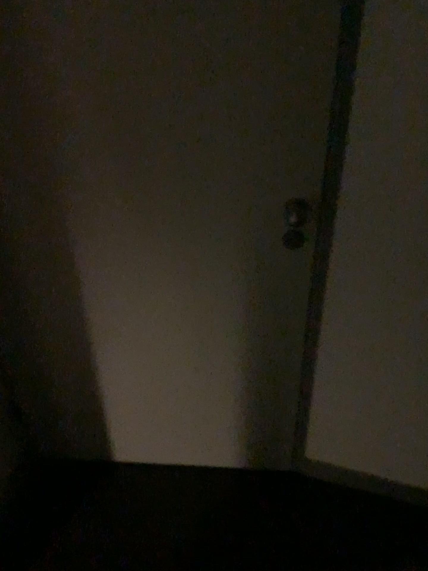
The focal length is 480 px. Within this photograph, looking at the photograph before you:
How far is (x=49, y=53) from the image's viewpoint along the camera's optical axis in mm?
1021

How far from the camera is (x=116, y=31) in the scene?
0.98 meters

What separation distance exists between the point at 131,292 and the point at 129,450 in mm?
697

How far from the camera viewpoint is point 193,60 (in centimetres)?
100

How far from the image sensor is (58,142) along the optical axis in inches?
44.3

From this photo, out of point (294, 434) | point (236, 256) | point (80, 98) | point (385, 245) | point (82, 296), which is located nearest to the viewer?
point (80, 98)

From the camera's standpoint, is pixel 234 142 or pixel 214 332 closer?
pixel 234 142

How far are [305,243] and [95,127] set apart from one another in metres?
0.57

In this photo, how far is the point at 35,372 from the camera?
155cm

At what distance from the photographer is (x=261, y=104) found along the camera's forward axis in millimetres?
1044

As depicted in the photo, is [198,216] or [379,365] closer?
[198,216]

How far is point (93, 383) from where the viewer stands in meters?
1.56

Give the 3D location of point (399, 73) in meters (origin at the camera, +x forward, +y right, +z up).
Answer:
(0.97, 0.37, 0.41)

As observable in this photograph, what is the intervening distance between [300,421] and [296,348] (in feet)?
1.06

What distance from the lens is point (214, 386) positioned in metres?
1.52

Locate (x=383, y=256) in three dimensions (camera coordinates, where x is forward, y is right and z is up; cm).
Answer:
(119, 42, 6)

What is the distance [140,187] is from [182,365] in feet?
1.91

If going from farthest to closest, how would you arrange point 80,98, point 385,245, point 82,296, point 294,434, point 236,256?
1. point 294,434
2. point 82,296
3. point 236,256
4. point 385,245
5. point 80,98

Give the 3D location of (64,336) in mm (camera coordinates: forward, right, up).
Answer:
(1455, -447, -173)

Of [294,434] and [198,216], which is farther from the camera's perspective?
[294,434]

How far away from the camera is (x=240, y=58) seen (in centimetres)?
99

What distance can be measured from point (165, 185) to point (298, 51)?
0.42m

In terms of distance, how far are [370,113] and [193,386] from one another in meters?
0.93
